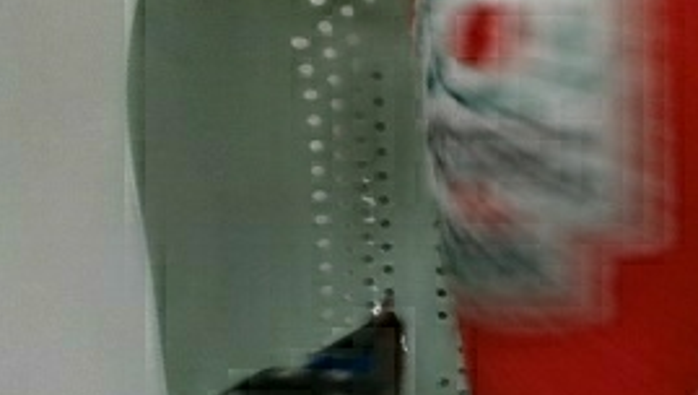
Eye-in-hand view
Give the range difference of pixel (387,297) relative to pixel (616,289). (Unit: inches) 3.6 in
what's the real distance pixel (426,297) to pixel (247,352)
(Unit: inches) 2.3 in
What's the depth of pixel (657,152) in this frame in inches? 5.7 in
